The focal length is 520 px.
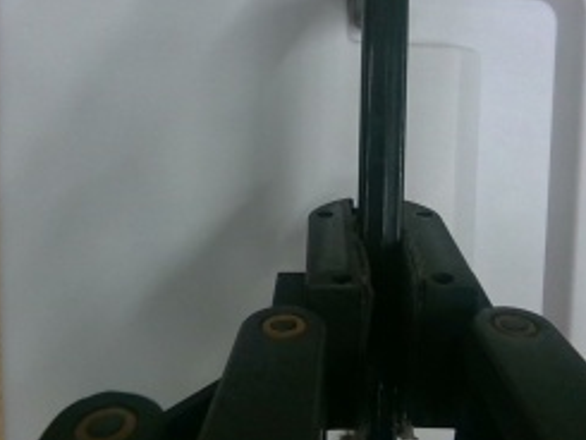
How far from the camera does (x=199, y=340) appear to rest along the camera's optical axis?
157mm

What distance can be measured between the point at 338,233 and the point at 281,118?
66 millimetres

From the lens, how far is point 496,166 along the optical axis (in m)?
0.155

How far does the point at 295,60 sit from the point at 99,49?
5.6 cm

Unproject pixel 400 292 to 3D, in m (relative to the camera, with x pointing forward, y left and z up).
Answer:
(0.087, -0.018, -0.012)

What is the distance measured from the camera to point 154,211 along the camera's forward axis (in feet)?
0.507

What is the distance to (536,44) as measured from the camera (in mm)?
152

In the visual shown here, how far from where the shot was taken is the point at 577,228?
15.6 cm

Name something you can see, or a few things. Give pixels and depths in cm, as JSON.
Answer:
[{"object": "thin black handle bar", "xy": [383, 94], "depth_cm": 9.1}]

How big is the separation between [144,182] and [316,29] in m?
0.067

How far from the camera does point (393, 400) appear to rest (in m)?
0.087

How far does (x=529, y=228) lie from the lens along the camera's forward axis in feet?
0.511

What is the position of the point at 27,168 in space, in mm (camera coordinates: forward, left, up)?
(153, 76, 15)

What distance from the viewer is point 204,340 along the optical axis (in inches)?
6.18

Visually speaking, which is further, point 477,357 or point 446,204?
point 446,204

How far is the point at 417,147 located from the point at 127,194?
8.6 cm

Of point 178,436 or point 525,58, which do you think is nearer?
point 178,436
